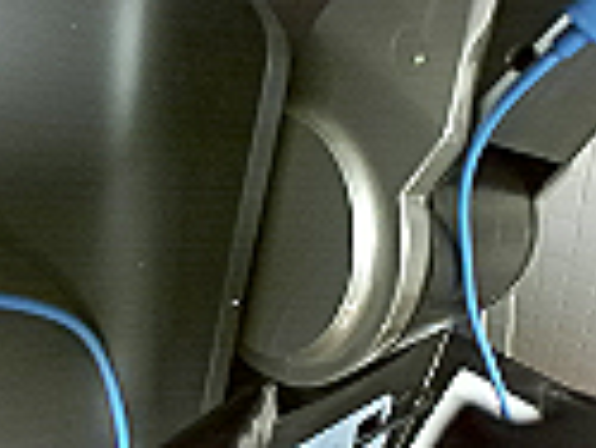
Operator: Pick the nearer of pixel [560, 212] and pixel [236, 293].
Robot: pixel [236, 293]
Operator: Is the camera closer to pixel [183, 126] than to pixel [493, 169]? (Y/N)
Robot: Y
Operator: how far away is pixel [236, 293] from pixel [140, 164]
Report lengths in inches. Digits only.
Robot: 2.4
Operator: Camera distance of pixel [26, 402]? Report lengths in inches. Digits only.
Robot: 6.2
